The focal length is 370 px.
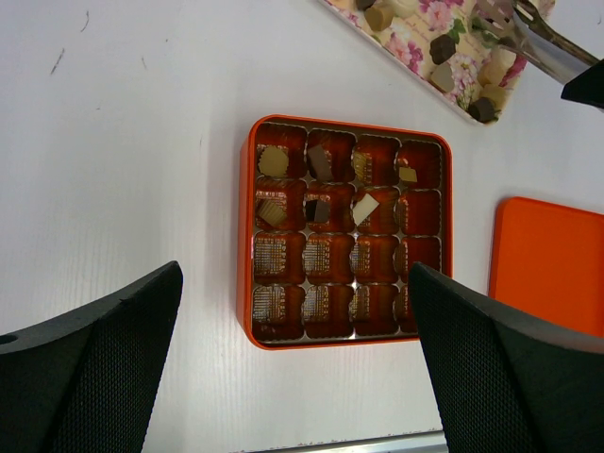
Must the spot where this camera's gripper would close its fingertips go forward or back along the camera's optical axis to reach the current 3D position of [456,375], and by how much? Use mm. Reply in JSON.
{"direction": "back", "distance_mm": 43}

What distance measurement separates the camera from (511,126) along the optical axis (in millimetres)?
424

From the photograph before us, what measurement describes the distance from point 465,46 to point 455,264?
241 mm

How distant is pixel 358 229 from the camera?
13.50 inches

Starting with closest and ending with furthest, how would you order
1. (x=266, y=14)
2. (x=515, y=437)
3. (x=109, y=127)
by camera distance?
1. (x=515, y=437)
2. (x=109, y=127)
3. (x=266, y=14)

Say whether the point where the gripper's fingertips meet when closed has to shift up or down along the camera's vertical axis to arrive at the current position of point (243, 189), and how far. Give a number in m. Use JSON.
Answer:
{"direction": "up", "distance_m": 0.051}

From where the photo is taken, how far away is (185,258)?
0.317 m

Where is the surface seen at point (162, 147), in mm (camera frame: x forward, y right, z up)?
(315, -120, 69)

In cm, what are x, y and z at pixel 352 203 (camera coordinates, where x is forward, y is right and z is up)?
(34.2, 4.6, 2.3)

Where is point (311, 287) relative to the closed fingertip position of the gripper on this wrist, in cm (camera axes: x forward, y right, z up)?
(18.2, 1.1, -3.4)

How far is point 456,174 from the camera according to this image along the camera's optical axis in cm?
40.0

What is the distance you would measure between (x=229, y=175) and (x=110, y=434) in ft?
0.847

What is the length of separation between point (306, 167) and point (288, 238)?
0.065m

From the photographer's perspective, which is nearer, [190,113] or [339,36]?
[190,113]

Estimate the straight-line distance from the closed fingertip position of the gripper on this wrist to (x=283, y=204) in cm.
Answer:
18.6

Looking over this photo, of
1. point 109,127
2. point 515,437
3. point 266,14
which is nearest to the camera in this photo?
point 515,437

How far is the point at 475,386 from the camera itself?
95 mm

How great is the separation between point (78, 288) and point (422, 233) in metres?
0.296

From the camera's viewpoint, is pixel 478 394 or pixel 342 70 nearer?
pixel 478 394

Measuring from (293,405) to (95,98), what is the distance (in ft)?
1.040

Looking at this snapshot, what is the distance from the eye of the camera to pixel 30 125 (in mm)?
288

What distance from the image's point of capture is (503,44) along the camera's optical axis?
1.208 ft

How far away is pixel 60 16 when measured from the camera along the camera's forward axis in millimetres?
297

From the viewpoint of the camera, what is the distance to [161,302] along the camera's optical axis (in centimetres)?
12.7

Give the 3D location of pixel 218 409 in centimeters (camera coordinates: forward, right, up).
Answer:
(32.0, -7.4, -15.7)

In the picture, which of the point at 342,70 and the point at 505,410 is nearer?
the point at 505,410

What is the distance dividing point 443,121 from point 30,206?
0.393m
